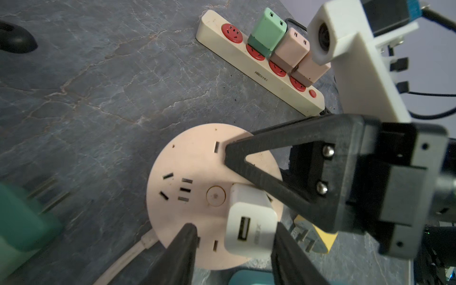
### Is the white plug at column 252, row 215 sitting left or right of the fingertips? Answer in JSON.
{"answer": "right"}

